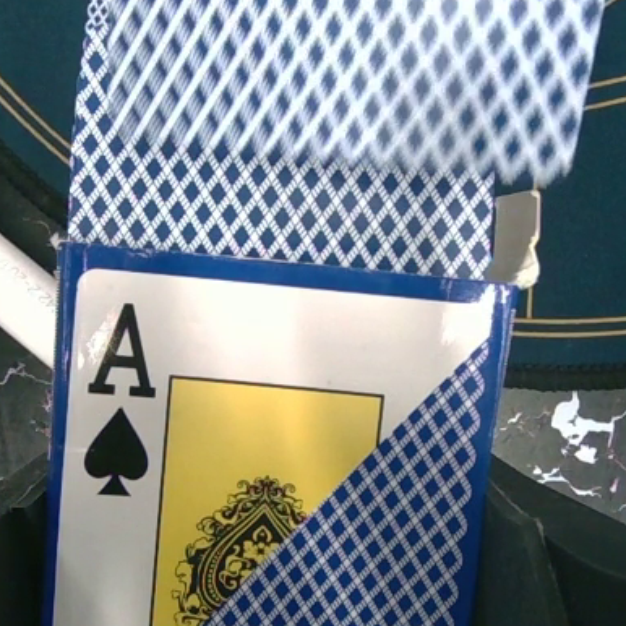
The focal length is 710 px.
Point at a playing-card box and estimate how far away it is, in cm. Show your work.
Pixel: (276, 388)
Edge pixels: (51, 485), (479, 509)
Size in the image = √((479 − 51)² + (509 − 485)²) = 429 px
Real size ≈ 6.1 cm
Distance = focal length × real size / size in the image = 710 × 6.1 / 429 = 10.1 cm
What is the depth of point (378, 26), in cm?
9.5
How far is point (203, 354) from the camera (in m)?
0.100
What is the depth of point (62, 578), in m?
0.100
